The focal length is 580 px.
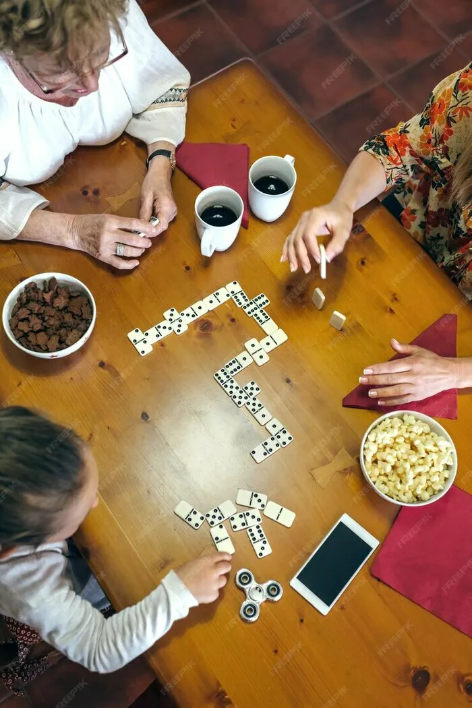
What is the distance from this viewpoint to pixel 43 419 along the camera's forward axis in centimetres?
105

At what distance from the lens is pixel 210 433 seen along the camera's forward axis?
1257 mm

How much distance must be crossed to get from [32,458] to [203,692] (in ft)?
1.74

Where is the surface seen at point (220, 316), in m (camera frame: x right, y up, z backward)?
(-0.04, 0.09, -1.37)

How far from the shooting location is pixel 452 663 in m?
1.10

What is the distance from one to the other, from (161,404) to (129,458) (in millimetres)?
137

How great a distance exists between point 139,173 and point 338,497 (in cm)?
95

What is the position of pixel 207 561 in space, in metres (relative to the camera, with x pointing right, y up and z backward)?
(-0.06, -0.40, -1.12)

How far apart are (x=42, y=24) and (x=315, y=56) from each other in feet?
7.08

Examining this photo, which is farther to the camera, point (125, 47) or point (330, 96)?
point (330, 96)

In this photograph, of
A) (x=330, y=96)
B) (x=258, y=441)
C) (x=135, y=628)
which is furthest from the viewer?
(x=330, y=96)

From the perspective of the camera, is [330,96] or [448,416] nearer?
[448,416]

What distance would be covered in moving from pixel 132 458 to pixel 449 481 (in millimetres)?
664

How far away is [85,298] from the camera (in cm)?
132

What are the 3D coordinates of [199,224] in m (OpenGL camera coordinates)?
(-0.09, 0.31, -1.37)

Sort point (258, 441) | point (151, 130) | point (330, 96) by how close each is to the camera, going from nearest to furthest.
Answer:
1. point (258, 441)
2. point (151, 130)
3. point (330, 96)

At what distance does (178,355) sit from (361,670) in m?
0.74

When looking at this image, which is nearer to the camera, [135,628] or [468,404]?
[135,628]

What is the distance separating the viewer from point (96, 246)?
1.37 meters

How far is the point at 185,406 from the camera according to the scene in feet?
4.19

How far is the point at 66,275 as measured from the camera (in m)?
1.31

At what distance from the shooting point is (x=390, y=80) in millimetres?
2865

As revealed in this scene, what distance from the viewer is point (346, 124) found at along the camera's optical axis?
278 cm
